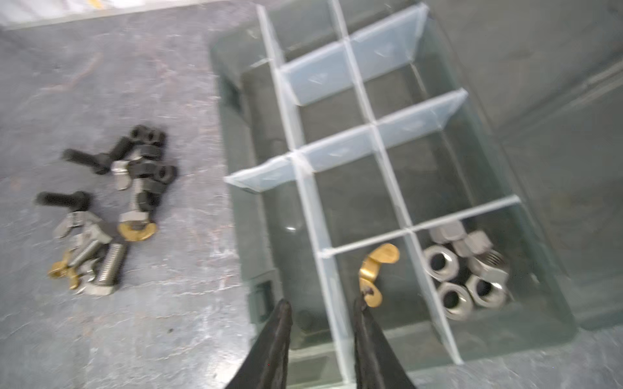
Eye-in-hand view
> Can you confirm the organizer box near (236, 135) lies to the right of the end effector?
no
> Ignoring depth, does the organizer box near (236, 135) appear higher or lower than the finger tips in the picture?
higher
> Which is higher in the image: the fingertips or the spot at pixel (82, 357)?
the fingertips
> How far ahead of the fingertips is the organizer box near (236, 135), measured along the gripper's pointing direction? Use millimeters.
156 mm
